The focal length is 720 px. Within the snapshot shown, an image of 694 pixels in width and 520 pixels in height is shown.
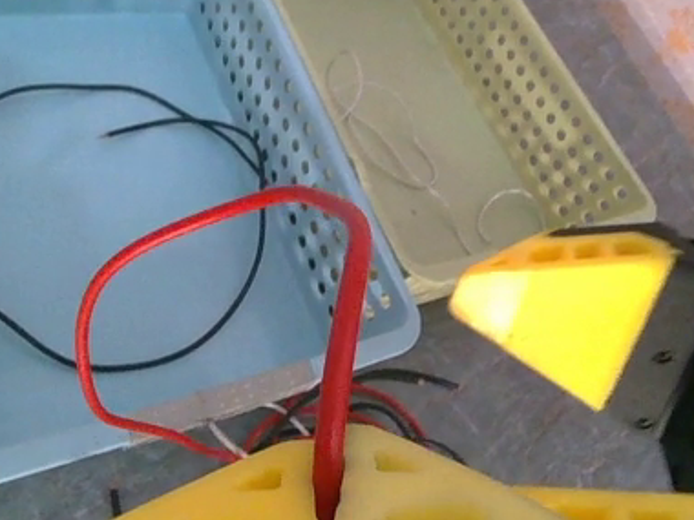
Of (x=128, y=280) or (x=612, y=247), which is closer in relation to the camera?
(x=612, y=247)

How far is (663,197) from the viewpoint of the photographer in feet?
2.035

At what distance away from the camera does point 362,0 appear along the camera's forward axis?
0.569 meters

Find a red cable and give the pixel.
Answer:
(212,219)

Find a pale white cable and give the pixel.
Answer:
(393,156)

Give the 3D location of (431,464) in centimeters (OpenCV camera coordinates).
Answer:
(0.9, 2.3, 8.2)

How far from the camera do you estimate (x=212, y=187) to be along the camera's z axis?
42.5 centimetres

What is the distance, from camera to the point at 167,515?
7.2 centimetres

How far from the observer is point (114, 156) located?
40.6cm

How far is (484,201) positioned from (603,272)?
31.6cm

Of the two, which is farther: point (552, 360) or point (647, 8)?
point (647, 8)

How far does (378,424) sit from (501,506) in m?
0.334

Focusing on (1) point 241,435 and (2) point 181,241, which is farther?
(2) point 181,241

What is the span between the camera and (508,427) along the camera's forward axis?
44.0 cm

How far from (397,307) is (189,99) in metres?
0.201

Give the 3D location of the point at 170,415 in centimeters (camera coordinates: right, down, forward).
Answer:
(-6.6, 5.8, 27.3)

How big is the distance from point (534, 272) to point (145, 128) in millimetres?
287

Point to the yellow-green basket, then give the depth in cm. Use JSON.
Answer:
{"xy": [557, 121], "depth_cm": 50.7}

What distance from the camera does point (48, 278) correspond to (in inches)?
14.11

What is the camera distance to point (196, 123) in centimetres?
43.9
